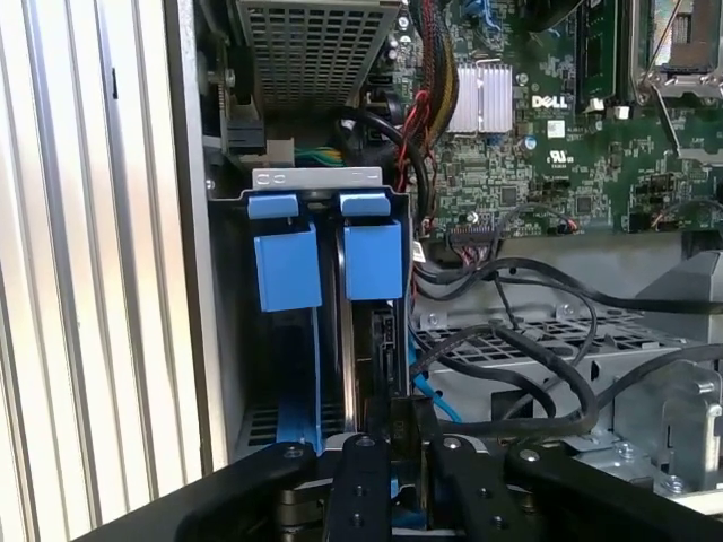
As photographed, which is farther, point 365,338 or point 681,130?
point 681,130

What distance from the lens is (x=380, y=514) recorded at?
80mm

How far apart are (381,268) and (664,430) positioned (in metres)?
0.165

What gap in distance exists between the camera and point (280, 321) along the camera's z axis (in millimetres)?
301

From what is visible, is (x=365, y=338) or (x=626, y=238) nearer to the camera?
(x=365, y=338)

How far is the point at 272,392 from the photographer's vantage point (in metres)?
0.260

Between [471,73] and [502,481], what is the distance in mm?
265

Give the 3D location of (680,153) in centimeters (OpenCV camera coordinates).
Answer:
(21.1, -8.2, 29.2)

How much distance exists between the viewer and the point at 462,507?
8.1cm

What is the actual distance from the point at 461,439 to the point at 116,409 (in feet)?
0.860

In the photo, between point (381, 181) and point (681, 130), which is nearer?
point (381, 181)

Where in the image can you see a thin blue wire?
(435, 400)

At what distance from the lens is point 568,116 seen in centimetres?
30.8

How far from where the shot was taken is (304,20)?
0.493 ft

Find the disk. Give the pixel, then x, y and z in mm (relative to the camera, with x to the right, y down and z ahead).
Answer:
(383, 340), at (8, 24, 167)

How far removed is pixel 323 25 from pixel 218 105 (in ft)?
0.152

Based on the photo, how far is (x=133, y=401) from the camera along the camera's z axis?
29.7 cm

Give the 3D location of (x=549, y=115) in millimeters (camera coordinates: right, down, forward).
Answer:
(130, -111, 306)

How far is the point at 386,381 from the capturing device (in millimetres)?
170
